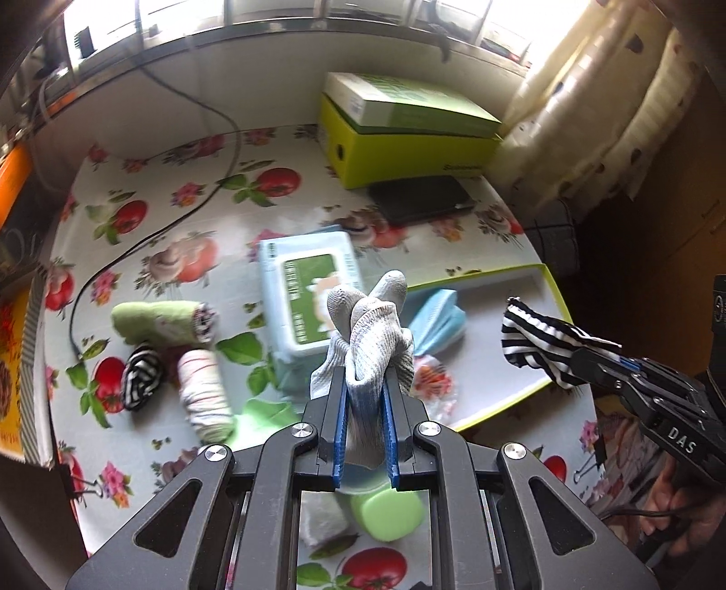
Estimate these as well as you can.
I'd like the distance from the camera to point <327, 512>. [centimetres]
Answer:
19.1cm
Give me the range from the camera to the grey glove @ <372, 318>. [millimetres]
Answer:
117mm
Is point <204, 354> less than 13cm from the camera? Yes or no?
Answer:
no
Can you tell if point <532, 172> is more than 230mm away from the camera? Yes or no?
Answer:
yes
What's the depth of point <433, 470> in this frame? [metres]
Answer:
0.065m
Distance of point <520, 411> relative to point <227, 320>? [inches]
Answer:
14.0in
